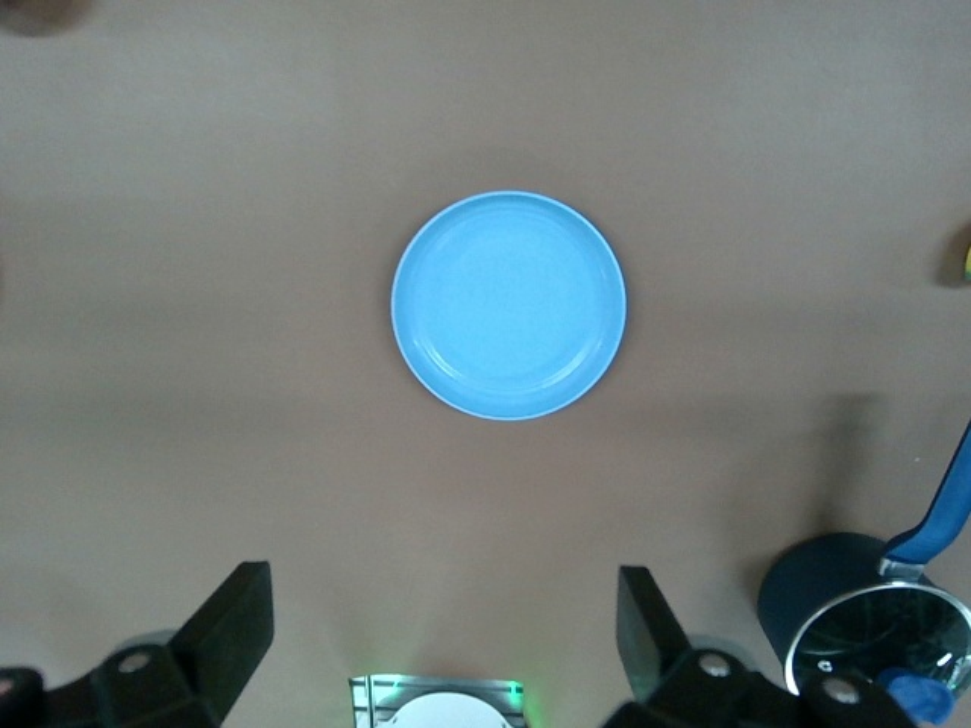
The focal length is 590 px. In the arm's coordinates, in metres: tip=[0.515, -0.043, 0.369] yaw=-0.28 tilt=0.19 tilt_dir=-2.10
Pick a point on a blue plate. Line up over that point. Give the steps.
Blue plate: at (510, 302)
Spot straight below the gripper: (491, 311)
Gap right in the picture ~ 0.016 m
Gap up in the picture ~ 0.008 m
Picture right, in the arm's axes = (cos(yaw), sin(yaw)) = (cos(-0.28), sin(-0.28)) = (0.961, -0.276)
Picture up, in the arm's axes = (-sin(yaw), cos(yaw)) = (0.276, 0.961)
Move = gap right * picture right + gap up * picture up = 0.016 * (0.961, -0.276) + 0.008 * (0.276, 0.961) = (0.018, 0.003) m
New position = tip + move = (0.515, -0.043) + (0.018, 0.003) = (0.533, -0.040) m
Distance to move = sqrt(0.018**2 + 0.003**2) = 0.018 m
Already lined up (within 0.02 m)? 0.018 < 0.02, so yes
